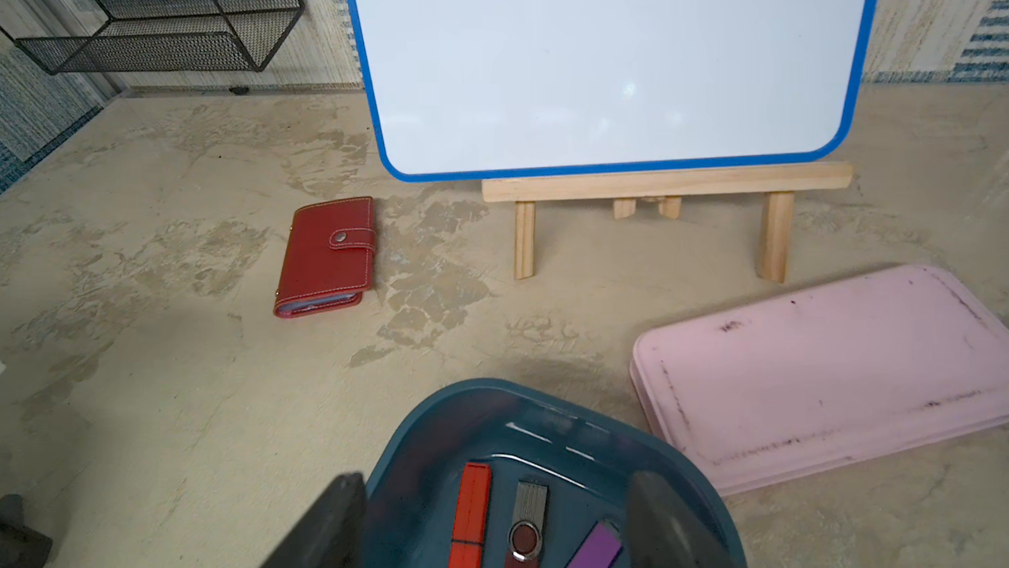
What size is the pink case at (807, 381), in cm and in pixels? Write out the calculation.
True span ≈ 20.5 cm
Endpoints: (649, 423), (1007, 330)
Span in pixels = √((1007 − 649)² + (423 − 330)²) = 370 px
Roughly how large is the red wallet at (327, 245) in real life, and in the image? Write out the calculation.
True span ≈ 10.4 cm
Endpoints: (320, 311), (333, 201)
Span in pixels = √((333 − 320)² + (311 − 201)²) = 111 px
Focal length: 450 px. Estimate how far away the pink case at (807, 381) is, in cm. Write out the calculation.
Distance from the camera = focal length × true span / span in pixels = 450 × 20.5 / 370 = 24.9 cm
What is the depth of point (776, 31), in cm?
25.4
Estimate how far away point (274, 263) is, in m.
0.423
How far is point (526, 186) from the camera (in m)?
0.305
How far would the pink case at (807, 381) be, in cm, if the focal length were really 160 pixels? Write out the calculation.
Distance from the camera = focal length × true span / span in pixels = 160 × 20.5 / 370 = 8.9 cm
